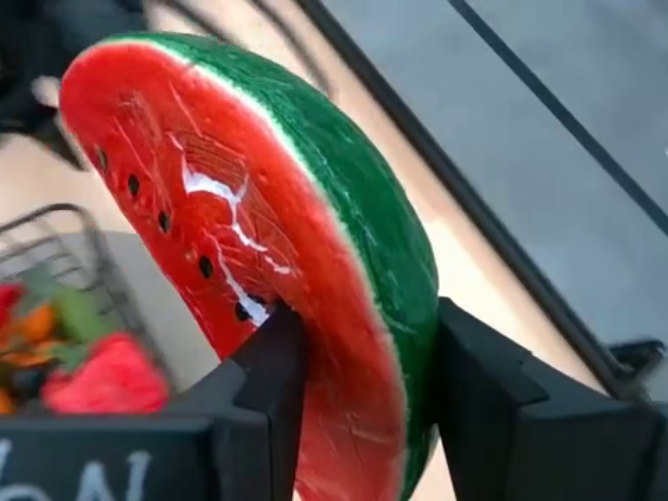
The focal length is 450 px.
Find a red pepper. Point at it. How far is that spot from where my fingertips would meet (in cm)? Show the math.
Where the fingertips would meet: pixel (341, 325), depth ≈ 10.9 cm
Red pepper: pixel (116, 384), depth ≈ 29.3 cm
Ahead = object depth - fingertip depth = 29.3 - 10.9 = 18.4 cm
Right of the fingertips ≈ -13.1 cm
Down from the fingertips ≈ 7.1 cm
Distance = √(ahead² + right² + down²) = √(18.4² + (-13.1)² + 7.1²) = 23.7 cm
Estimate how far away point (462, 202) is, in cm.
54.2
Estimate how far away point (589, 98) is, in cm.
190.8
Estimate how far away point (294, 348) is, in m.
0.079
